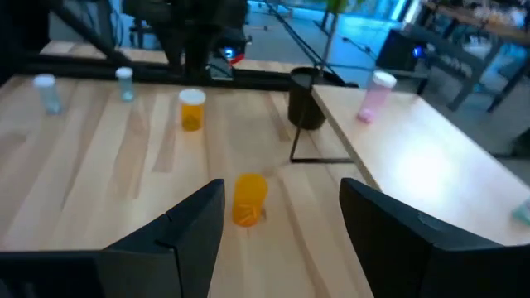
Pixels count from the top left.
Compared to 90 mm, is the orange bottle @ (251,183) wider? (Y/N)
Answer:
N
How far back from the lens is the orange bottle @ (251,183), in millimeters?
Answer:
346 mm
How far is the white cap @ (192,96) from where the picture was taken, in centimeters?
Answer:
48.1 cm
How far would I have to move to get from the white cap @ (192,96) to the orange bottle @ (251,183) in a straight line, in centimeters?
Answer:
22.2 cm
